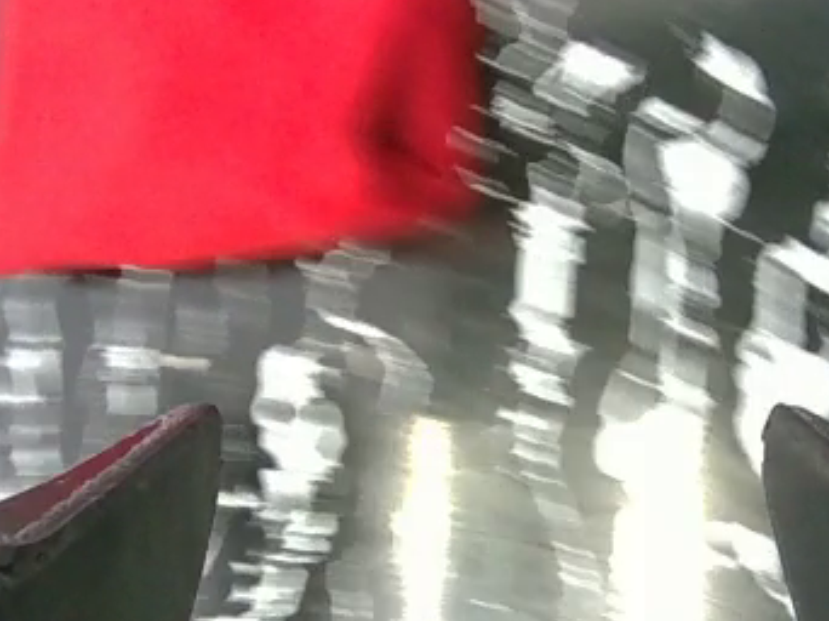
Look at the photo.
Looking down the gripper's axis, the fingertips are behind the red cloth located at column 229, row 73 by 0.175 meters.
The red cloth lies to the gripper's left.
